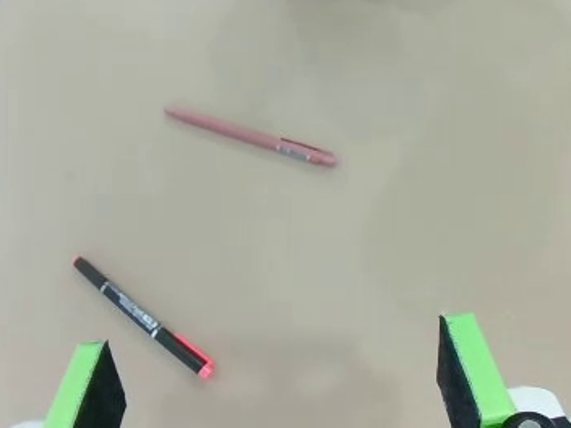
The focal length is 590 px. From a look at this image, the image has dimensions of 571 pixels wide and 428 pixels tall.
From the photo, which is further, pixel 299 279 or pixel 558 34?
pixel 558 34

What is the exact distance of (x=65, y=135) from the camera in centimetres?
46.6

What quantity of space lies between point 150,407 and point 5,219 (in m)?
0.195

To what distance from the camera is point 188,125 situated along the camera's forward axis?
1.516 feet

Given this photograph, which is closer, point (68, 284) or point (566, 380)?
point (566, 380)

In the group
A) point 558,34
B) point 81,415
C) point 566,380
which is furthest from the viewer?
point 558,34

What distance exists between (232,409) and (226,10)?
0.326m

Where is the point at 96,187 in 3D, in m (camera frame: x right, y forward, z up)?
(-0.151, 0.454, 0.020)

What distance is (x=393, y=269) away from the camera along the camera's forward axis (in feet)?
1.398

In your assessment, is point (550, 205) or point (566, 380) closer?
point (566, 380)

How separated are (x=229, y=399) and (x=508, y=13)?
392mm

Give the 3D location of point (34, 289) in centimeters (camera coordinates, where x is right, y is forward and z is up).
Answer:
(-19.8, 43.7, -6.2)

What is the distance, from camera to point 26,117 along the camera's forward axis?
0.473m

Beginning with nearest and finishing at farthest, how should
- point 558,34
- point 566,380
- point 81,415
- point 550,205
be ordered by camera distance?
1. point 81,415
2. point 566,380
3. point 550,205
4. point 558,34

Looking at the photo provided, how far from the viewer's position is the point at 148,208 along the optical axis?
0.448 meters

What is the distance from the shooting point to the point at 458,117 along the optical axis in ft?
1.479

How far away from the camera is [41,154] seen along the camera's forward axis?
0.464m

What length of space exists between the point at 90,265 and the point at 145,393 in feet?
0.346

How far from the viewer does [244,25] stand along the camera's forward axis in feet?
1.577

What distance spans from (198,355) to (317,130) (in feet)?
0.633

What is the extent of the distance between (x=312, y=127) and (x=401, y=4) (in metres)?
0.139

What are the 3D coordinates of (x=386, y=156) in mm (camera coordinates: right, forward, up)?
(78, 447, 44)

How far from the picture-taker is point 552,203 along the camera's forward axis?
0.430 m
